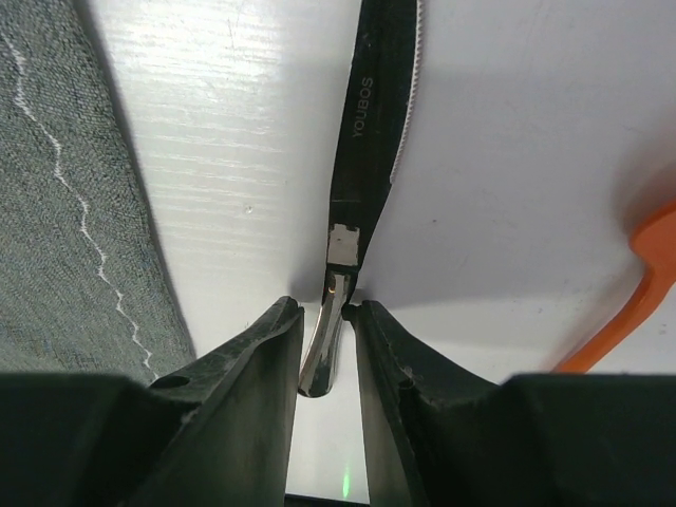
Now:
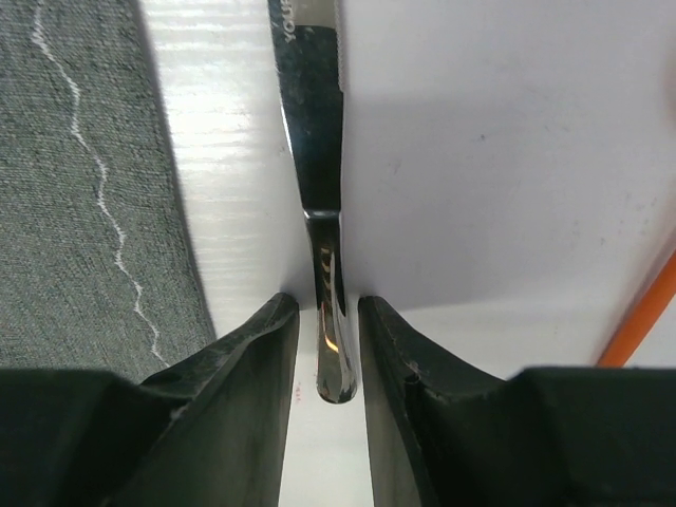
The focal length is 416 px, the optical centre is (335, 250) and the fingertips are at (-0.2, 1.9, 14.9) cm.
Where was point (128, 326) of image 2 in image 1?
[111, 319]
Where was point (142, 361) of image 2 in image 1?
[124, 345]
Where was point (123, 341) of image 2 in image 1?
[106, 329]
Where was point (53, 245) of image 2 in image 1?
[41, 254]
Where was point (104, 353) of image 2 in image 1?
[90, 334]
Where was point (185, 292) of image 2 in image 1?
[160, 304]
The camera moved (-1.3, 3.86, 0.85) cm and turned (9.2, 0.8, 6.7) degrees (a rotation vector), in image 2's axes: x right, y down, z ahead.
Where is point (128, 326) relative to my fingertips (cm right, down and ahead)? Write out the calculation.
In image 1: (111, 319)
Lens distortion: small
With the camera's turn undone = (111, 319) rotated by (-9.2, -0.8, -6.7) degrees = (107, 419)
Disparity in y = 419 − 326 = 93 px
Pixels from centre = 419 − 250 = 169 px
Depth = (focal length × move down − pixels from centre × move ahead) / disparity = (416 × 3.86 − 169 × 0.85) / 93 = (1605.76 − 143.65) / 93 = 1462.11 / 93 = 15.7 cm
Right of the camera = (x − centre x) × depth / focal length = (128 − 335) × 15.7 / 416 = -7.8 cm
Down from the camera = (y − centre y) × depth / focal length = (326 − 250) × 15.7 / 416 = 2.9 cm
From the fingertips = (right, down, depth) − fingertips = (-7.8, 2.9, 15.7) − (-0.2, 1.9, 14.9) = (-7.6, 1.0, 0.8) cm
Is that point where the fingertips would close? no
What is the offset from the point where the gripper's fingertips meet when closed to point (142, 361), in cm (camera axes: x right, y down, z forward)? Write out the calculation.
In image 1: (124, 345)
Lens distortion: small
With the camera's turn undone = (124, 345) rotated by (-9.2, -0.8, -6.7) degrees = (122, 446)
Disparity in y = 446 − 361 = 85 px
Pixels from centre = 446 − 250 = 196 px
Depth = (focal length × move down − pixels from centre × move ahead) / disparity = (416 × 3.86 − 196 × 0.85) / 85 = (1605.76 − 166.6) / 85 = 1439.16 / 85 = 16.9 cm
Right of the camera = (x − centre x) × depth / focal length = (142 − 335) × 16.9 / 416 = -7.8 cm
Down from the camera = (y − centre y) × depth / focal length = (361 − 250) × 16.9 / 416 = 4.5 cm
From the fingertips = (right, down, depth) − fingertips = (-7.8, 4.5, 16.9) − (-0.2, 1.9, 14.9) = (-7.6, 2.6, 2.0) cm
Is that point where the fingertips would close? no
